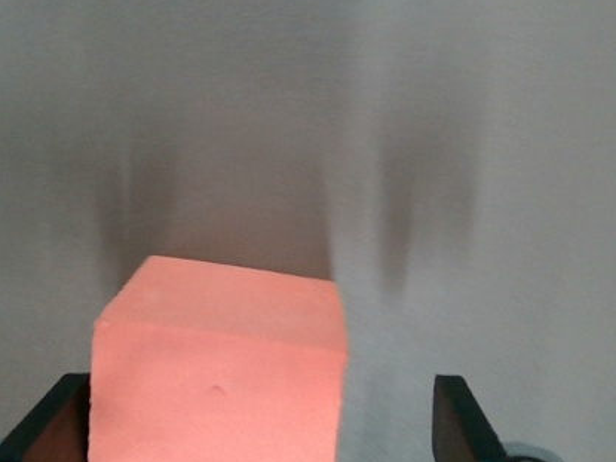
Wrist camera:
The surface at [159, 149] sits 0.183 metres from the camera.
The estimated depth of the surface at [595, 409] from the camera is 0.207 metres.
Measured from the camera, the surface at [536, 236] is 0.193 metres away.
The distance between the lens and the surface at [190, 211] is 0.188 metres.
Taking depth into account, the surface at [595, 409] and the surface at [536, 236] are 0.067 metres apart.
